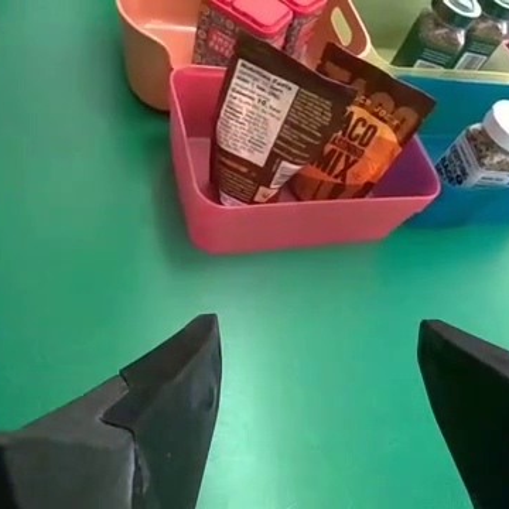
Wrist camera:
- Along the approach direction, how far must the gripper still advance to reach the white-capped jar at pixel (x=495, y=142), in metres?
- Looks like 0.250m.
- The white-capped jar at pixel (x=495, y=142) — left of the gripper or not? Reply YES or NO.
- NO.
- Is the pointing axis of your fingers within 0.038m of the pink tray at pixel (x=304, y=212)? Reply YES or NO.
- YES.
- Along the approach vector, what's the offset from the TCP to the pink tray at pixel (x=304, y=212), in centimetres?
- 19.5cm along the approach axis.
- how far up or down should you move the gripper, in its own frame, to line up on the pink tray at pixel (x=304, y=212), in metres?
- It's 0.022m down in the gripper's frame.
